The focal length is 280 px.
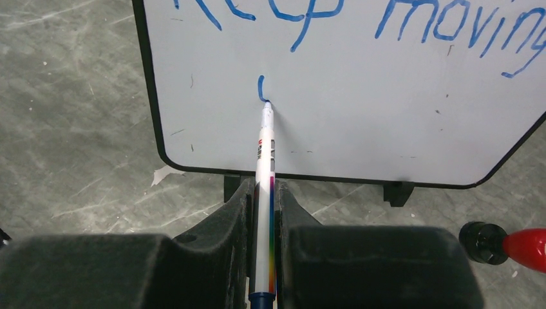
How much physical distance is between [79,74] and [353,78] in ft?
0.809

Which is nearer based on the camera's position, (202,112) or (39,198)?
(202,112)

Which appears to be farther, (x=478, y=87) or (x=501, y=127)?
(x=501, y=127)

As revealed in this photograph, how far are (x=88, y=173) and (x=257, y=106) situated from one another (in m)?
0.166

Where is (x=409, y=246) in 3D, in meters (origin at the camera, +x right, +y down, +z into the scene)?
(0.016, 0.011, 0.033)

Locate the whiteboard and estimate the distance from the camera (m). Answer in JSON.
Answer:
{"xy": [386, 109], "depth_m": 0.201}

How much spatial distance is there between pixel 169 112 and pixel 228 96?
45 mm

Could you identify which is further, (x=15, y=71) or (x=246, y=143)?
(x=15, y=71)

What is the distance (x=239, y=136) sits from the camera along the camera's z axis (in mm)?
212

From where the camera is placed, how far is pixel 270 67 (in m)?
0.177

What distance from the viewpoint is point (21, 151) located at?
237mm

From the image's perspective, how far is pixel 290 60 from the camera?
0.174 meters

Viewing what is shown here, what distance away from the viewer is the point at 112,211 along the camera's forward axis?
0.785 ft

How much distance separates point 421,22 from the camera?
16.2cm

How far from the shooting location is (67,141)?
0.244m

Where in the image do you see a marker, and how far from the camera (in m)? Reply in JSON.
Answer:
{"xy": [264, 151], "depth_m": 0.152}

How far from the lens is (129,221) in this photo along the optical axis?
0.240m

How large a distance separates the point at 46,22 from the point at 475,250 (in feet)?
1.535

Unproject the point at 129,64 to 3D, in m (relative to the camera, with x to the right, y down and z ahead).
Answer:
(-0.143, -0.086, 0.266)
